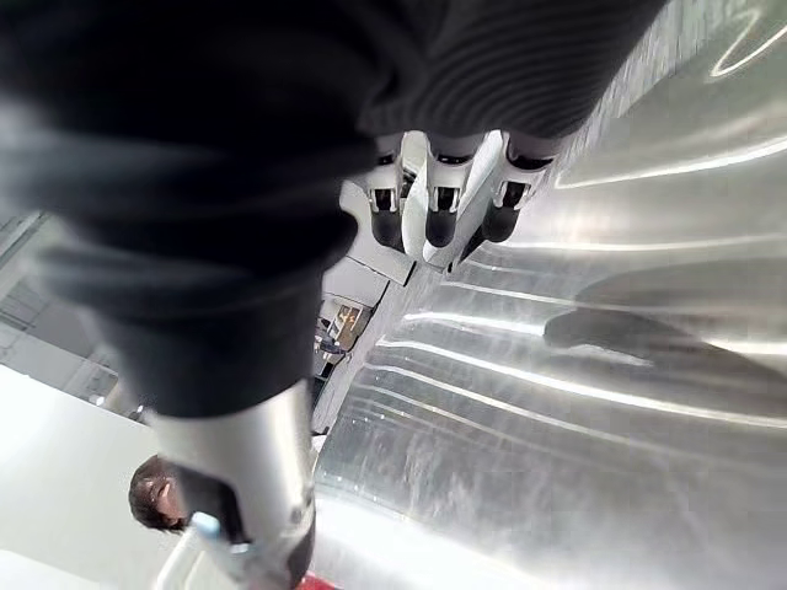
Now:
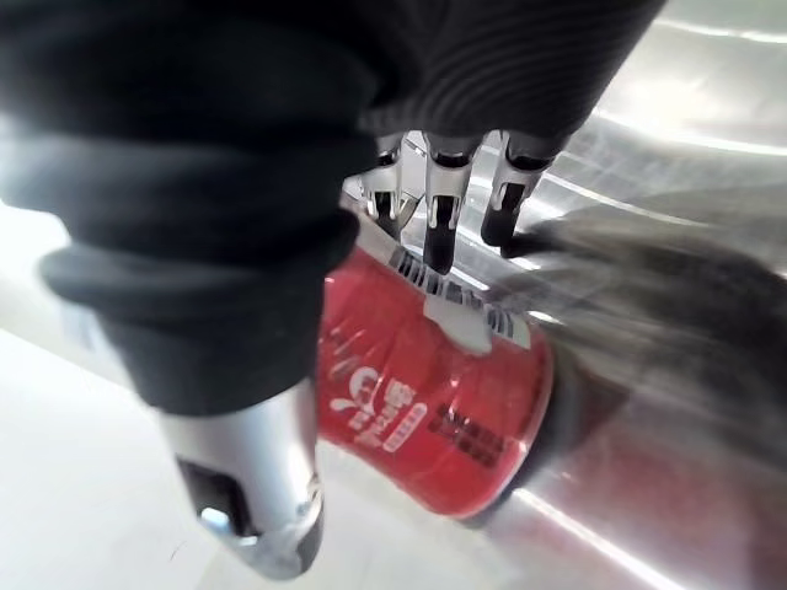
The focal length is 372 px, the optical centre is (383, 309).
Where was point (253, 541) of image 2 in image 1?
on the gripper
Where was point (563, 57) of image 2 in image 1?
on the gripper
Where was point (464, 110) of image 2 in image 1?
on the gripper
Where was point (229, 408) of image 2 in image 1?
on the gripper
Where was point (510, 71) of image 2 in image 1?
on the gripper
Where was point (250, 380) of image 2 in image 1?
on the gripper
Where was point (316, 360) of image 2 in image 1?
on the gripper
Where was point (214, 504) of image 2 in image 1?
on the gripper
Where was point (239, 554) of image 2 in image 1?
on the gripper
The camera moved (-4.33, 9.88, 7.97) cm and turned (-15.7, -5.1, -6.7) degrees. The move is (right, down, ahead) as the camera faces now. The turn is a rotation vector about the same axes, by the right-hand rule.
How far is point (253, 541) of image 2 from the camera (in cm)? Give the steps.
Match in image 1: it moves with the camera, so can't triangulate
Estimated depth ≈ 7.3 cm
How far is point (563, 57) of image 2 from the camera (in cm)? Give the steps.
Match in image 1: it moves with the camera, so can't triangulate
Estimated depth ≈ 6.1 cm
